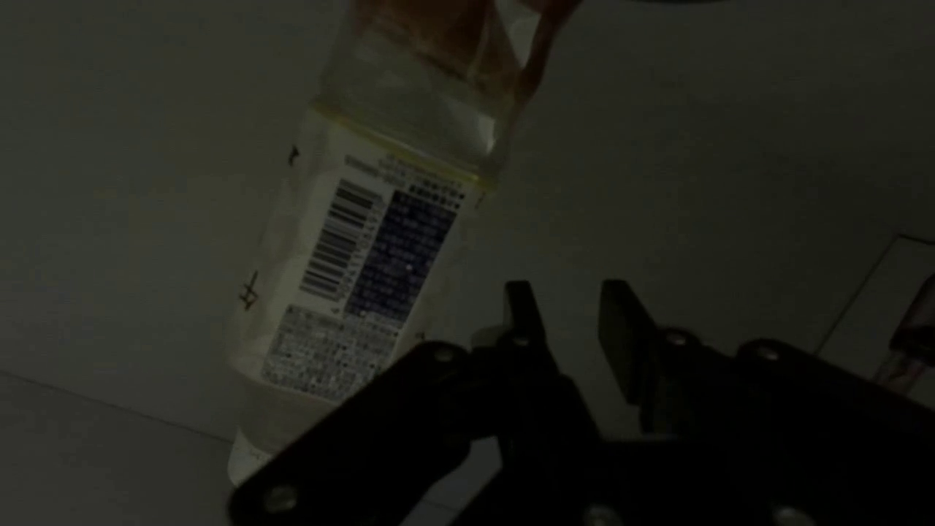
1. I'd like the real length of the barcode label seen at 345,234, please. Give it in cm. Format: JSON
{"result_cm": 3.5}
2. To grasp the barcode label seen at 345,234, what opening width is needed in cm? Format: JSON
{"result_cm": 1.2}
